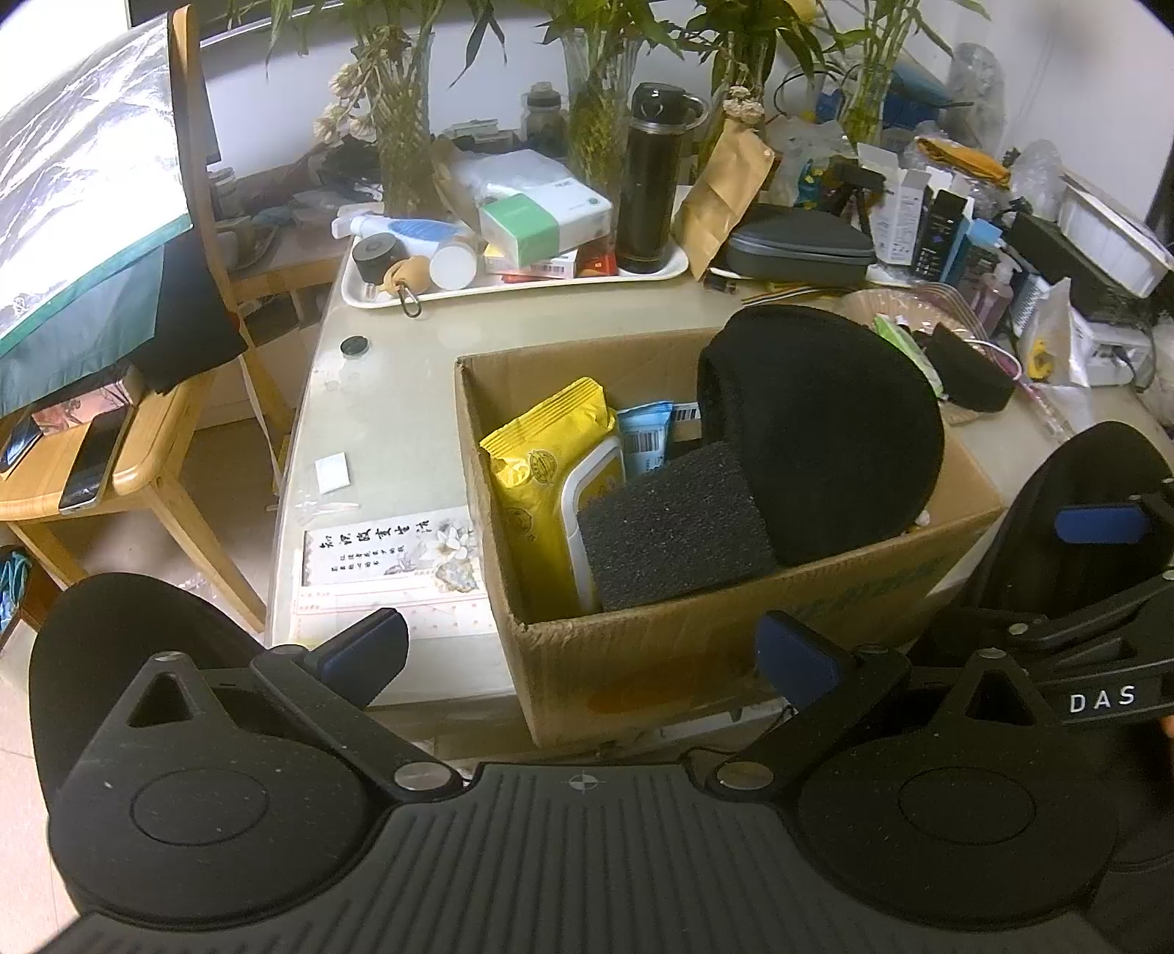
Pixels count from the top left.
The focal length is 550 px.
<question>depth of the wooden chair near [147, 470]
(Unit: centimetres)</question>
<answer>About 46.1 cm</answer>
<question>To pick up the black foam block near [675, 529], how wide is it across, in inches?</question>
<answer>About 1.7 in</answer>
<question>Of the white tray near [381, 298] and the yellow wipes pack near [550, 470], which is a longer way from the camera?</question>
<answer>The white tray</answer>
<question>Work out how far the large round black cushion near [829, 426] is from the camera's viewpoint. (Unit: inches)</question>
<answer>About 9.1 in</answer>
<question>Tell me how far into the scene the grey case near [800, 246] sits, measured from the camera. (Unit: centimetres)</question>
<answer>About 58.2 cm</answer>
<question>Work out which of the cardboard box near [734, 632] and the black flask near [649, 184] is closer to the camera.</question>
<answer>The cardboard box</answer>
